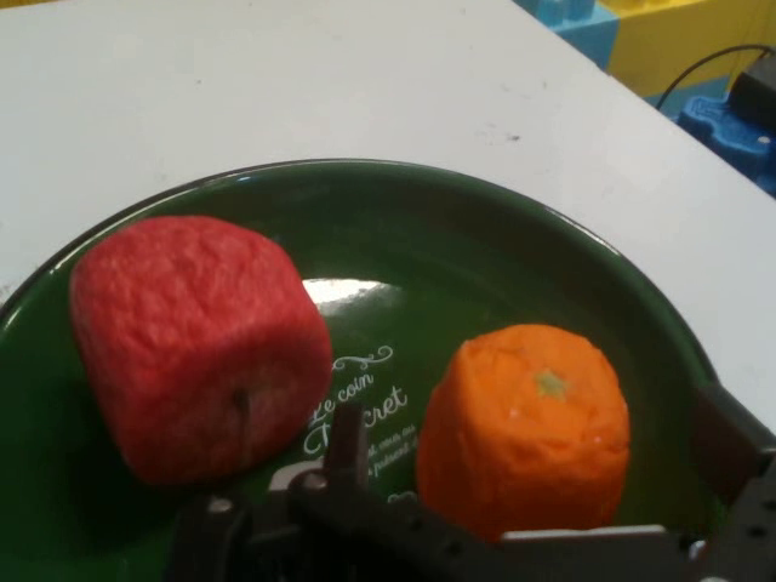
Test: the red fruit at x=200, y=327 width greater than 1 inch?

yes

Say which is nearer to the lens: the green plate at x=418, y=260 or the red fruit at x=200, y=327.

the red fruit

